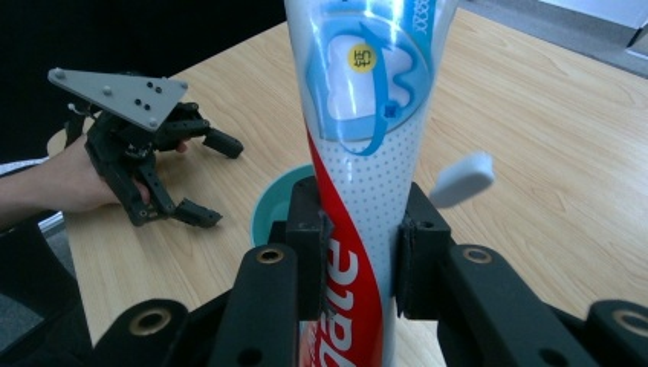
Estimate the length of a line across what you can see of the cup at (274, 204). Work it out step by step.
Real size: about 5.9 cm
Edge pixels: (252, 243), (297, 166)
Size in pixels = sqrt((297 - 252)^2 + (243 - 166)^2) = 89 px
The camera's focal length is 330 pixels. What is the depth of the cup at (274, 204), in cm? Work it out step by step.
Distance = focal length * real size / size in pixels = 330 * 5.9 / 89 = 21.9 cm
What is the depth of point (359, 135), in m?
0.073
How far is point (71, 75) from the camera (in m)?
0.222
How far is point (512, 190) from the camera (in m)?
0.304
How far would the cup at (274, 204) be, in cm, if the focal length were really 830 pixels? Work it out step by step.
Distance = focal length * real size / size in pixels = 830 * 5.9 / 89 = 55.0 cm
